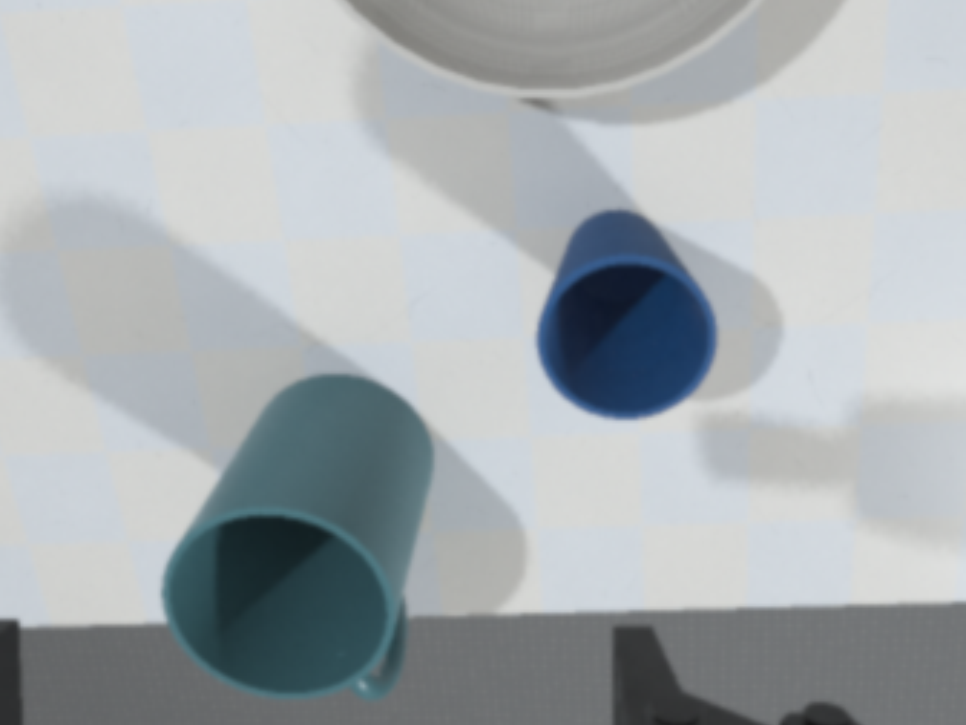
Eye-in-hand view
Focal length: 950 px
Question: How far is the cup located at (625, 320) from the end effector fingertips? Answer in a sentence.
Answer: From the end effector fingertips to the cup located at (625, 320) it is 30.2 cm.

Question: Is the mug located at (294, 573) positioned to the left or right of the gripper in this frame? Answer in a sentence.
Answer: The lateral correction needed for the mug located at (294, 573) is to the left.

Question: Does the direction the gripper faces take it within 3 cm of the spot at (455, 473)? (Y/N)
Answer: N

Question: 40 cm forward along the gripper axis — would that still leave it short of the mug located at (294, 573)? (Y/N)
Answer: N

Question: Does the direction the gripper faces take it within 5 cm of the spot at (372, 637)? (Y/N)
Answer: N

